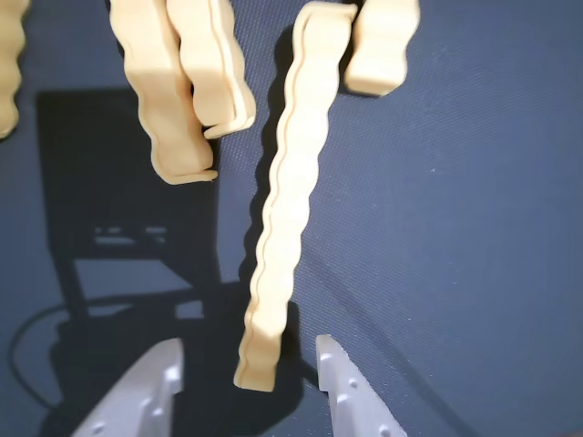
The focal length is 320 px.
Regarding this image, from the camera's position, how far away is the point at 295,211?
97 mm

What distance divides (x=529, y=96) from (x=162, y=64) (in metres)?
0.11

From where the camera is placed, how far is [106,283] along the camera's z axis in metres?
0.12

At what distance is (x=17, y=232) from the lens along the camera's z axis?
126 mm

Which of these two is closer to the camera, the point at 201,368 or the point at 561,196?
the point at 561,196

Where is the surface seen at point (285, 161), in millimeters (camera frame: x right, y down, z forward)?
(6, -23, 93)

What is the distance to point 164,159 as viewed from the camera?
0.10 meters

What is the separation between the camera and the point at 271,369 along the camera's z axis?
112 mm

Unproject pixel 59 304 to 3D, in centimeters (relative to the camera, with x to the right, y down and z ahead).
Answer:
(-8.4, 2.7, 13.0)

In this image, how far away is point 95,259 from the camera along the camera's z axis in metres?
0.12

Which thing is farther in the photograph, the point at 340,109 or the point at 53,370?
the point at 53,370

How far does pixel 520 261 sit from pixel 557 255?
12mm

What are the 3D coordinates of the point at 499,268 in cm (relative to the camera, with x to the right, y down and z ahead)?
(7.8, 1.0, 10.7)

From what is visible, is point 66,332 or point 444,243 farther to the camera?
point 66,332

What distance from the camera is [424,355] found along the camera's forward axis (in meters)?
0.12

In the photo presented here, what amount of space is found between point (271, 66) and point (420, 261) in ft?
0.27

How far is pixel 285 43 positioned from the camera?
100 millimetres

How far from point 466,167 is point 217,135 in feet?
0.26

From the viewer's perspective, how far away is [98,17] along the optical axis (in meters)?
0.11

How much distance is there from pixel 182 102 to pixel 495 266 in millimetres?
115

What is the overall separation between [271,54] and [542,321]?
0.13 meters
